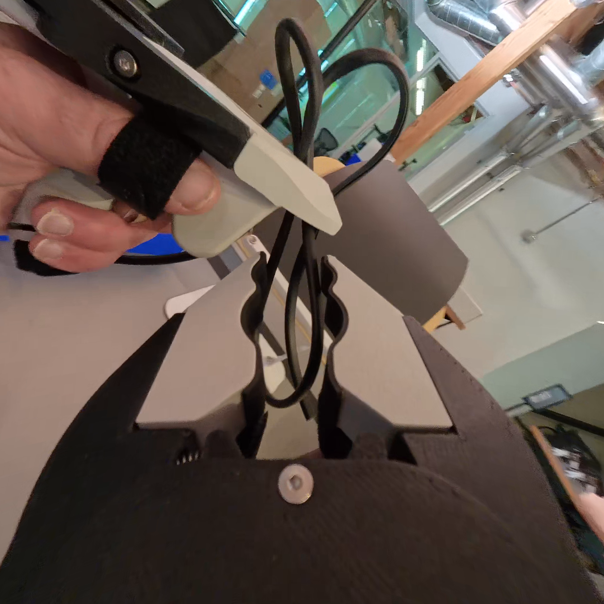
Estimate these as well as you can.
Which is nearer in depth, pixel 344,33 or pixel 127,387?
Pixel 127,387
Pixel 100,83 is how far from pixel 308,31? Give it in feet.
Approx. 13.6 feet
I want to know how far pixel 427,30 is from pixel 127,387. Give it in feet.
Approx. 15.6 feet
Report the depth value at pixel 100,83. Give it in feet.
Approx. 0.3 feet
